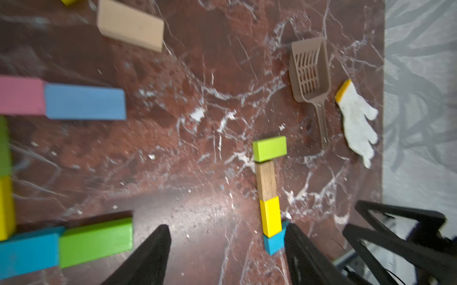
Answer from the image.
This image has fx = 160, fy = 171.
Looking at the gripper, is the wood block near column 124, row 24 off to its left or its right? It's left for the wood block near column 124, row 24.
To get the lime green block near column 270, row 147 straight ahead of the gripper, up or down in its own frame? To aim directly at the lime green block near column 270, row 147, the end effector must shift, in its own frame, down.
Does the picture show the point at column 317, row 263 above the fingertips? No.
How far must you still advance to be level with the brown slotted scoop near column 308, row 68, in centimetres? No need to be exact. About 28 centimetres along the axis.
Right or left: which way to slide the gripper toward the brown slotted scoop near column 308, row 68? Confirmed: right.
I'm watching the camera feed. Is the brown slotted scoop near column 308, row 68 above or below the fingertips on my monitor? In the image, the brown slotted scoop near column 308, row 68 is above the fingertips.
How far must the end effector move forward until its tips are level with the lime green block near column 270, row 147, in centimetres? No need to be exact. 17 centimetres in the pointing direction.
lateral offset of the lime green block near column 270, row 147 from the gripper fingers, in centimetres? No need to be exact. For the lime green block near column 270, row 147: 7 centimetres right.
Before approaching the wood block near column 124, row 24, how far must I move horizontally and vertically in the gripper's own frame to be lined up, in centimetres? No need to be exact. In the gripper's own frame, pointing the fingers straight at the wood block near column 124, row 24 calls for a shift of 11 centimetres left and 12 centimetres up.
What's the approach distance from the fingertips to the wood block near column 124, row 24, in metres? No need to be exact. 0.14 metres more.
